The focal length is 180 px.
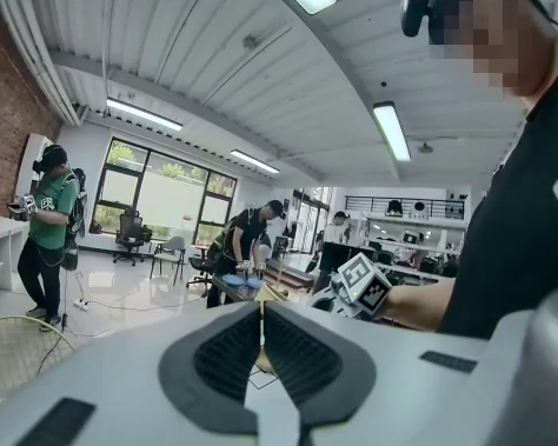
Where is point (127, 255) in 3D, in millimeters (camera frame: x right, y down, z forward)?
(-3125, 722, 2935)

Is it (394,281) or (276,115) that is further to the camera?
(394,281)

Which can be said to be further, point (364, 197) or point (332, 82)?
point (364, 197)

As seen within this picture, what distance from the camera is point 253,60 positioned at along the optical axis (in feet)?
4.548

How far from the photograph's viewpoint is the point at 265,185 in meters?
5.159

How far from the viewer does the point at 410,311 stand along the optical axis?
30.9 cm

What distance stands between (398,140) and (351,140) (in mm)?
971

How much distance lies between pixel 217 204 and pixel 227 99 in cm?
309.6

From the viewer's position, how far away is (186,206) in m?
4.166

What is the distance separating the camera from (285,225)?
5236 mm

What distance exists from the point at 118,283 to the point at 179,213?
2378 mm

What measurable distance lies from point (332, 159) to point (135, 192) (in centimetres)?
442.5

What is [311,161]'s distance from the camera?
383.3 centimetres

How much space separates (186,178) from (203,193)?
23.41 inches

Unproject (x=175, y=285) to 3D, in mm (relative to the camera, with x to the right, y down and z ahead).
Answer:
(-1716, 1075, 2629)

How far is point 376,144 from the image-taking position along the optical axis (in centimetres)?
234.4

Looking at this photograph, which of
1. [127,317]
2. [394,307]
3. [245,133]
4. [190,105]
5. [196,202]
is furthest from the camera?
[196,202]

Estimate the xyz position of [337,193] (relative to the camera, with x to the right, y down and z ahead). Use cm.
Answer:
(176.4, -87.8, 524.9)

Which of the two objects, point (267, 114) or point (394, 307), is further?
point (267, 114)

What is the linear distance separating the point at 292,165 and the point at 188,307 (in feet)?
10.731

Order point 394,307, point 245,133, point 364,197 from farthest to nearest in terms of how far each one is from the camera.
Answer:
point 364,197 → point 245,133 → point 394,307

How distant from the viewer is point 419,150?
179.4cm

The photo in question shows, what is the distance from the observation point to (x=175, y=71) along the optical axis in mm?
1491
